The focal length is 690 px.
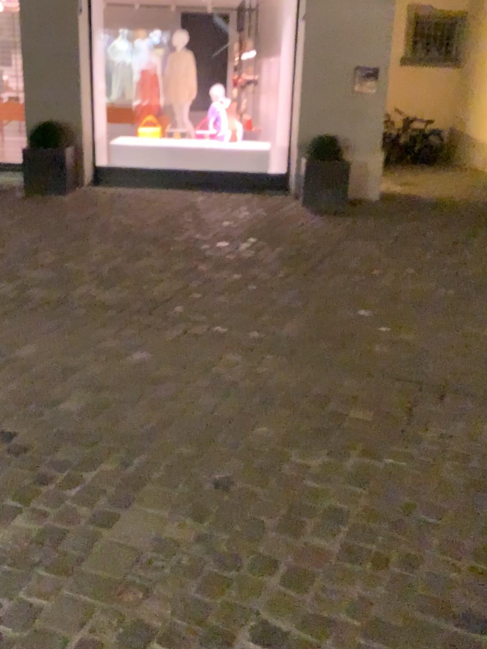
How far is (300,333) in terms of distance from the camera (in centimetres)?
393

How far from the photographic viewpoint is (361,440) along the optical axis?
278 centimetres

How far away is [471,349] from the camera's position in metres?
3.77

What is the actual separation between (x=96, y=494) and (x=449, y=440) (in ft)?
4.59

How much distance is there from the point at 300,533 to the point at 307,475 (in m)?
0.34

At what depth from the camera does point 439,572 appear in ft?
6.69

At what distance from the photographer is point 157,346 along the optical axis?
365 centimetres

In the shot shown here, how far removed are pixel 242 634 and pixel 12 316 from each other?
269 cm

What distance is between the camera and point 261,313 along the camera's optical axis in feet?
13.8

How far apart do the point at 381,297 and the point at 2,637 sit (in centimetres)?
330

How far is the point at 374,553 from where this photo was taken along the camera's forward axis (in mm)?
2108

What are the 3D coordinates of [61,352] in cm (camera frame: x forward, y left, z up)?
(349, 92, -14)

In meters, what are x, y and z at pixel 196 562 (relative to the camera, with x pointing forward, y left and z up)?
(2.04, 0.14, -0.69)

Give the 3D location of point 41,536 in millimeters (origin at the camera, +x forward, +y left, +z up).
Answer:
(2120, 611, -643)

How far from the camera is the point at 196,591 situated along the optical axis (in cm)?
193

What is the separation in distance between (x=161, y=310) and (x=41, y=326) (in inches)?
28.8

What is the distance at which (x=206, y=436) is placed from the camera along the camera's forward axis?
2743 mm

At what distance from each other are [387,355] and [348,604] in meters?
1.90
